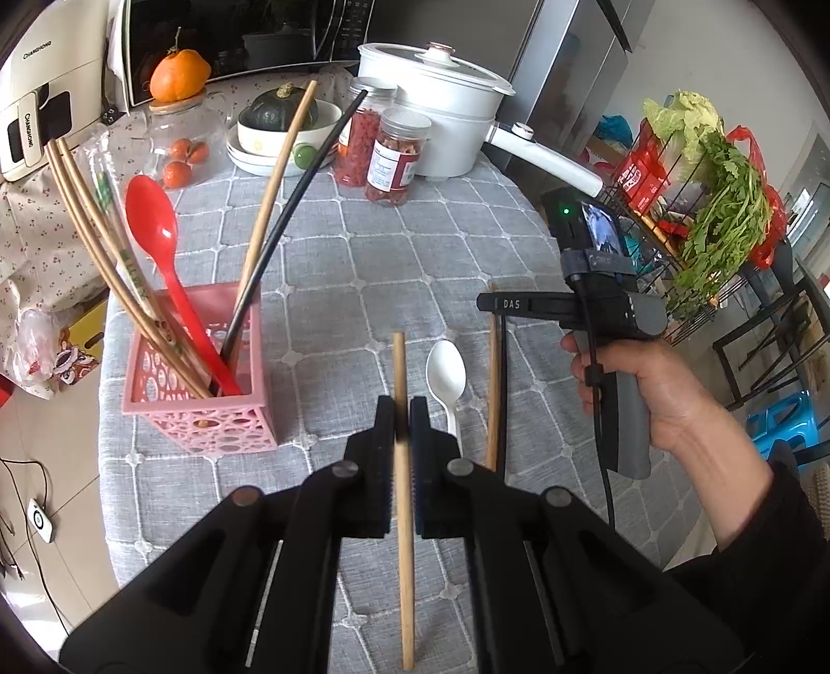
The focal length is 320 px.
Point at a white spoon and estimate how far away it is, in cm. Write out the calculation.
Position in the image: (445, 366)
Edge pixels: (428, 389), (464, 389)
Size in pixels = 464 - 428 = 36 px
Actual size ≈ 3.0 cm
Depth = focal length × actual size / size in pixels = 320 × 3.0 / 36 = 26.7 cm
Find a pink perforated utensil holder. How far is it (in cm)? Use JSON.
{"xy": [229, 424], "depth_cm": 14.9}
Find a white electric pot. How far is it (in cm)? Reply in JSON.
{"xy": [459, 94], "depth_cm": 31.4}
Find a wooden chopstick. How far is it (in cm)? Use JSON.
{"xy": [399, 345], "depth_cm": 14.4}
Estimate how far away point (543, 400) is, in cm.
27.2
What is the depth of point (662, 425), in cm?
16.1
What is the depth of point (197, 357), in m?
0.16
